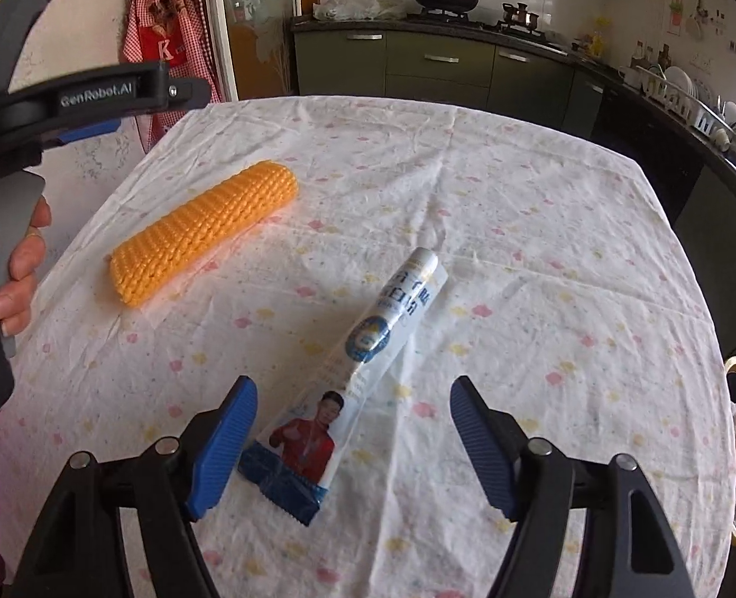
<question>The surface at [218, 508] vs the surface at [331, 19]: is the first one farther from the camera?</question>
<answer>no</answer>
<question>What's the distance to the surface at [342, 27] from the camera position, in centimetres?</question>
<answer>approx. 101.1 centimeters</answer>
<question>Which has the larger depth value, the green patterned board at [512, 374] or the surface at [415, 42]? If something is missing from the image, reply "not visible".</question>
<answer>not visible</answer>
